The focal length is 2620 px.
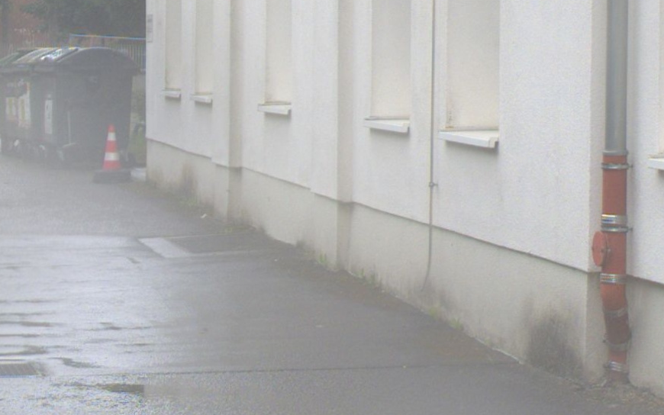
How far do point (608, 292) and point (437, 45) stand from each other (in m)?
3.54

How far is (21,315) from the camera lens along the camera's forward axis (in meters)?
15.7

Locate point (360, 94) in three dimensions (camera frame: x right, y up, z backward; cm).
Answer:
(19, 74, -1719)

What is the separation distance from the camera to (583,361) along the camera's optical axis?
41.0ft

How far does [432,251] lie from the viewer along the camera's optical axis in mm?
15588

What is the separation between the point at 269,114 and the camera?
841 inches

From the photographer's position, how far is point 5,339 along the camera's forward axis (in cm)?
1428

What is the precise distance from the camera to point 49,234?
20895 mm

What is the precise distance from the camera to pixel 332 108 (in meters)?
18.6

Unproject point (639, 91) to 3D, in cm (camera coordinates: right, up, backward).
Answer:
(139, 52, -1179)

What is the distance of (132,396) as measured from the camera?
1199 cm

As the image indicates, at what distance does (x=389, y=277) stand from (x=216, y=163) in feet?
25.5

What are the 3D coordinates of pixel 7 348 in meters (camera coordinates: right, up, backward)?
(-1.74, -0.75, -14.02)

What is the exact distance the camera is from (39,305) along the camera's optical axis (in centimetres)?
1590

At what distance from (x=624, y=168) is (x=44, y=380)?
292 cm
